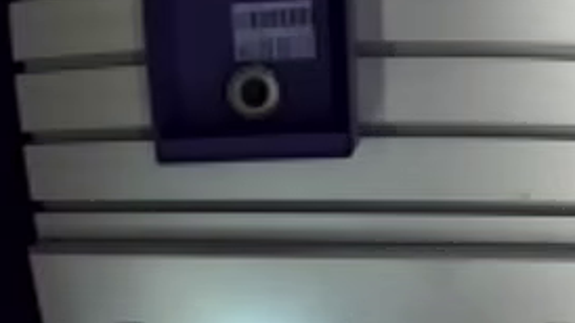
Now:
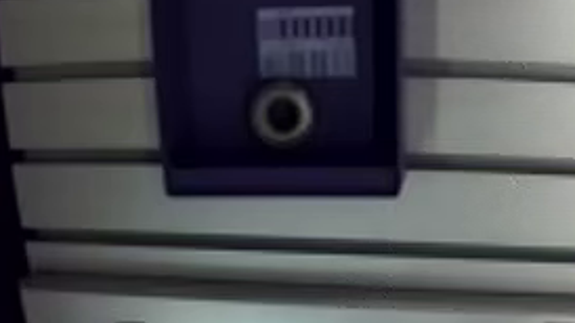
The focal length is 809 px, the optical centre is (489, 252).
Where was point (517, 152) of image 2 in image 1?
[454, 118]
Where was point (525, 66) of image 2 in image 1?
[459, 45]
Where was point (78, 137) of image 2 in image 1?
[81, 119]
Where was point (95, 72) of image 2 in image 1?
[95, 62]
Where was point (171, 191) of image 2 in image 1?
[161, 160]
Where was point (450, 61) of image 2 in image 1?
[394, 43]
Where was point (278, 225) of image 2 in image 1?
[253, 189]
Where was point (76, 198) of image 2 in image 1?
[80, 172]
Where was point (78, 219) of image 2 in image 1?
[81, 190]
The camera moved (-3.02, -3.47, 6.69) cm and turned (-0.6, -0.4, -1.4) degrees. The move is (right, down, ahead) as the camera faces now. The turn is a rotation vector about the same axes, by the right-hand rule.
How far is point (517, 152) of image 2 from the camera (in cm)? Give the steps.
In image 1: (454, 118)
Lens distortion: small
Corrected for the turn = (454, 118) rotated by (0.6, 0.4, 1.4) degrees = (463, 109)
Parallax in x = 463 - 517 = -54 px
Pixels from centre = 463 - 489 = -26 px
Depth = (focal length * move right - pixels from centre * move ahead) / parallax = (809 * (-3.02) - (-26) * 6.69) / (-54) = (-2443.18 - (-173.94)) / (-54) = -2269.24 / (-54) = 42.0 cm
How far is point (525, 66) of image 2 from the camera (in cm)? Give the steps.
In image 1: (459, 45)
Lens distortion: too large to triangulate
Estimated depth: about 40.8 cm
